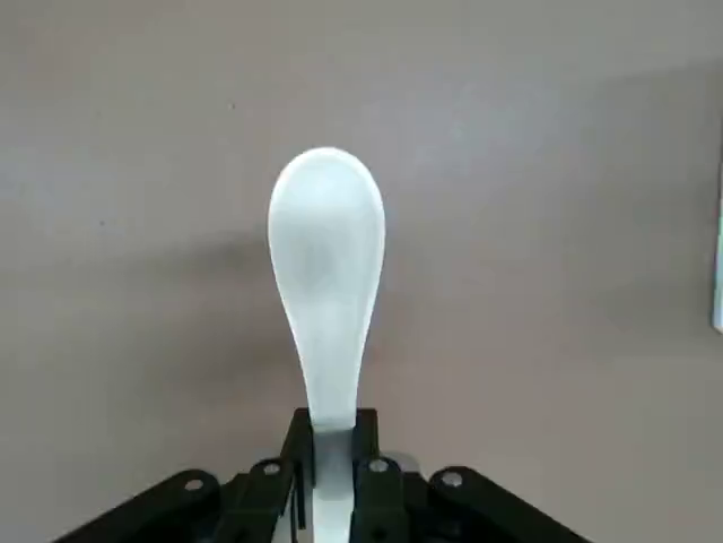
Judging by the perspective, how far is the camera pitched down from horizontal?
roughly 80°
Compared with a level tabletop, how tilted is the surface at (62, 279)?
roughly 0°
